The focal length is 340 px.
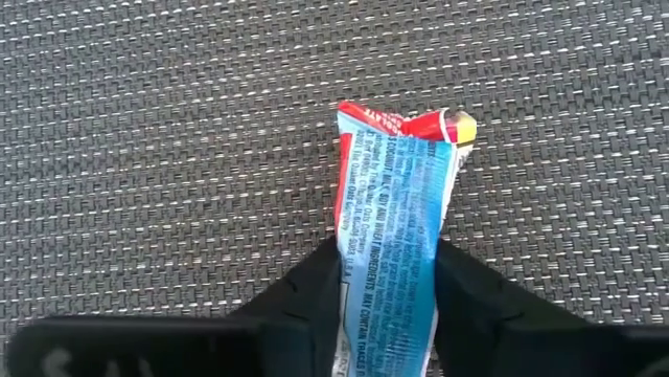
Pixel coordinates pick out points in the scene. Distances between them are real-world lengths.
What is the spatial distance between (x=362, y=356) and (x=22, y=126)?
0.145 m

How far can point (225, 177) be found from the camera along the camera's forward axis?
0.371 feet

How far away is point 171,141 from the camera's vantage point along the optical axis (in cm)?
11.6

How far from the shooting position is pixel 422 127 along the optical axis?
87 millimetres

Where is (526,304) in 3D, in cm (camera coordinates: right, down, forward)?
(3.5, 2.1, 6.3)

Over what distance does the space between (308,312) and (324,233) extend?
0.156 feet

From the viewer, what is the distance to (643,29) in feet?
0.332

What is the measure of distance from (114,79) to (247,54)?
0.050m

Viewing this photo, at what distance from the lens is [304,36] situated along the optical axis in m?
0.114

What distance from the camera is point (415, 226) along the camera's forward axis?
8.5 cm

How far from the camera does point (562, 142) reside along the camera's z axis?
0.332 feet

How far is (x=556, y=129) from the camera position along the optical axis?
10.2 centimetres

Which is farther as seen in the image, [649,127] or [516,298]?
[649,127]

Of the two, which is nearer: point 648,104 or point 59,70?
point 648,104

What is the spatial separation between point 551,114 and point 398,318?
7.7 cm

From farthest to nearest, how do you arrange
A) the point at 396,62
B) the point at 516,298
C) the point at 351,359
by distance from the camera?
the point at 396,62 → the point at 351,359 → the point at 516,298

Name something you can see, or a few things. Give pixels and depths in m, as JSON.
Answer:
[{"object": "blue-white-red granola bar", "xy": [395, 199], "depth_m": 0.086}]

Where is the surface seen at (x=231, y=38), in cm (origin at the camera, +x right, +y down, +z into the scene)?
(-3.7, -5.3, 11.7)
